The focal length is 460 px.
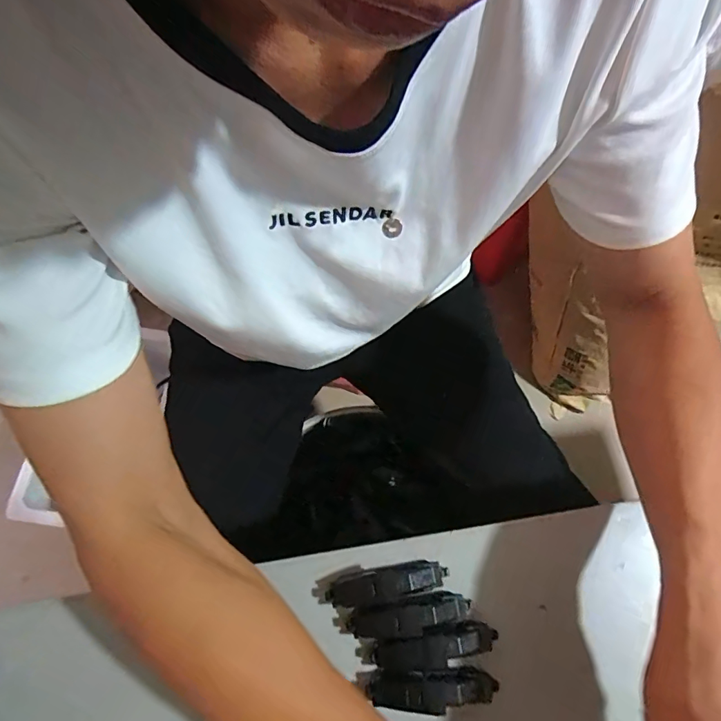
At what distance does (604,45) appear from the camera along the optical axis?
21.2 cm

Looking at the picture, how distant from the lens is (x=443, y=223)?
0.28 meters

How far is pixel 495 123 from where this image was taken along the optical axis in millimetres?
236

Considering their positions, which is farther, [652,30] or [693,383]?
[693,383]

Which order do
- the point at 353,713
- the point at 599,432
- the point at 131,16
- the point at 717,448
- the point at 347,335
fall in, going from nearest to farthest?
the point at 131,16 → the point at 353,713 → the point at 717,448 → the point at 347,335 → the point at 599,432

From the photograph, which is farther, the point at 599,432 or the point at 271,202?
the point at 599,432

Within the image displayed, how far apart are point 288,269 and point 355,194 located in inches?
2.53

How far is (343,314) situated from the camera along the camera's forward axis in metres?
0.33

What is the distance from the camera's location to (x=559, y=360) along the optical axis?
86.5 centimetres

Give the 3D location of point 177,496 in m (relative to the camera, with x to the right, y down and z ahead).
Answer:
(-0.103, 0.077, 0.260)

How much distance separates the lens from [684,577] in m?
0.24

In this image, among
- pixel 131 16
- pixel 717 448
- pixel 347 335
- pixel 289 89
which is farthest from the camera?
pixel 347 335

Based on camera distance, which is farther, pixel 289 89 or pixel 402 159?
pixel 402 159

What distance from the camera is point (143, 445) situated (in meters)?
0.24

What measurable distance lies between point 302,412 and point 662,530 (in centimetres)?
36.9

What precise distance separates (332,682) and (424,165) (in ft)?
0.93

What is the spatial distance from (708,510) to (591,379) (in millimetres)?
630

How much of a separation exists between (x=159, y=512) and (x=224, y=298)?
120mm

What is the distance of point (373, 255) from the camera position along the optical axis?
11.54 inches

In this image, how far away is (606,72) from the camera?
218 millimetres

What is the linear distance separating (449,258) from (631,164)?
0.365 feet

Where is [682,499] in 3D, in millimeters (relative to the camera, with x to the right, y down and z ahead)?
(184, 79, 262)

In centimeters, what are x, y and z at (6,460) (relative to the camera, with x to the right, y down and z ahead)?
(-67.0, 19.0, 87.0)
